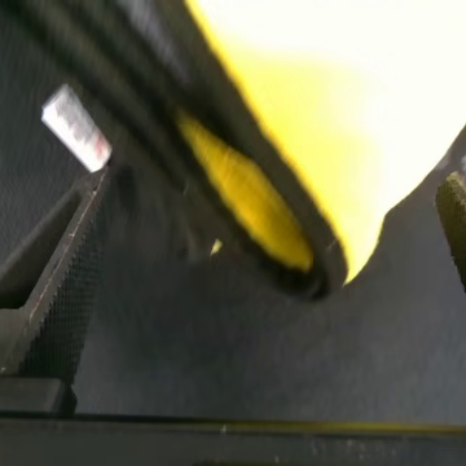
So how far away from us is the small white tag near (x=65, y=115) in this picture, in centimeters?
12.7
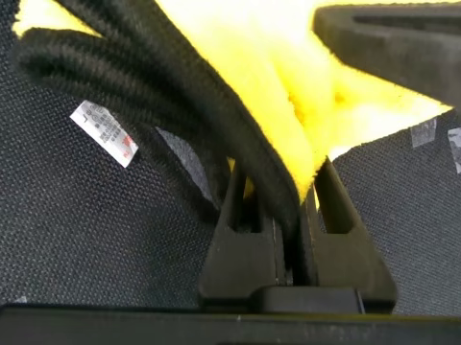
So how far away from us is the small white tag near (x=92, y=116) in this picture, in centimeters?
10.4
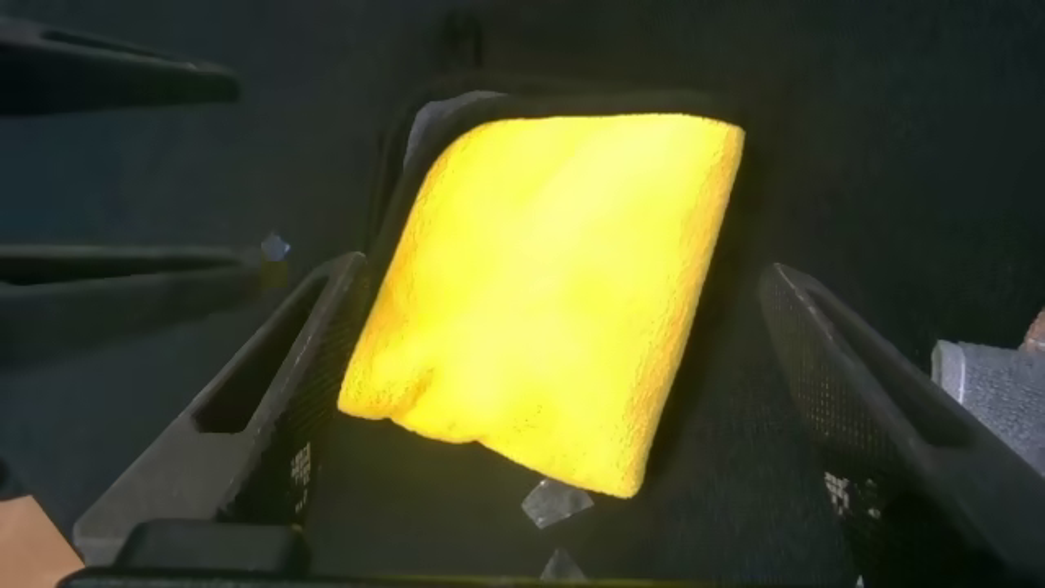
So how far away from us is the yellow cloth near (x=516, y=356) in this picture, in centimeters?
19.2
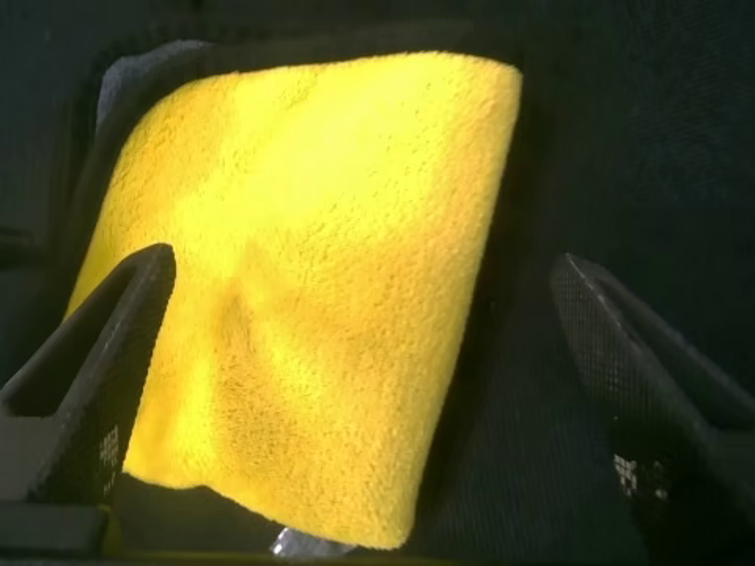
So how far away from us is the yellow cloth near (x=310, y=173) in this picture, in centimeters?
13.5
